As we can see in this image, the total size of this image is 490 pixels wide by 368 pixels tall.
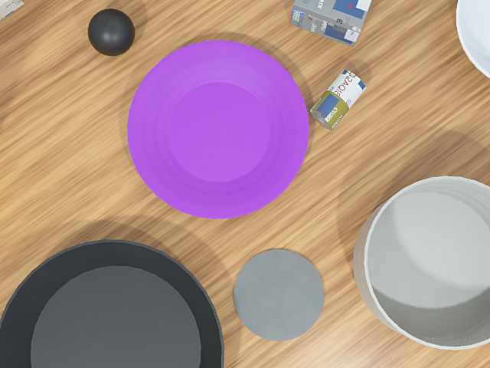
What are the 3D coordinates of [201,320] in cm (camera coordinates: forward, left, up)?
(79.2, 4.7, -14.7)

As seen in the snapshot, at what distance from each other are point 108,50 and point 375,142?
316 millimetres

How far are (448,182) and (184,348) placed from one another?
0.331 metres

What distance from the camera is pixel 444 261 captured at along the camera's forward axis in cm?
81.2

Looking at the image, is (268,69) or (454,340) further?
(268,69)

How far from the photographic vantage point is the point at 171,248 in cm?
81.9

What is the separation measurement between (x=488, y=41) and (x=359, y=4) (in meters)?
0.170

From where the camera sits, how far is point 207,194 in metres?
0.816

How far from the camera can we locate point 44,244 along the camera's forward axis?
81.9 centimetres

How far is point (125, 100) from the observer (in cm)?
84.0

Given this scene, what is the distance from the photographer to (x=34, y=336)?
80.2 centimetres

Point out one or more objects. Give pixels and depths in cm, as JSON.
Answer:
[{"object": "ball", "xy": [111, 32], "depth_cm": 79.8}, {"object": "coaster", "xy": [279, 295], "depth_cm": 80.8}]

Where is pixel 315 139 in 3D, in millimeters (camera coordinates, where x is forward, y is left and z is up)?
(834, -80, 50)

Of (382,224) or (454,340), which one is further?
(382,224)

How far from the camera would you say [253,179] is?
2.691ft

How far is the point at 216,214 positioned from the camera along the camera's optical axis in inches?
31.60

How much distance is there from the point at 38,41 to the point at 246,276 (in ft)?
1.185
